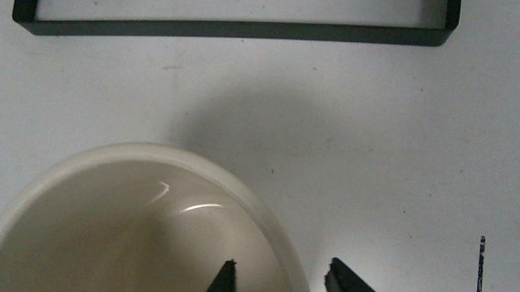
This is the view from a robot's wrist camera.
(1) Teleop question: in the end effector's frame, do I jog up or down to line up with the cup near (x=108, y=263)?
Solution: down
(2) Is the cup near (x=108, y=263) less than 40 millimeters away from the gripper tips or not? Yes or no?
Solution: no
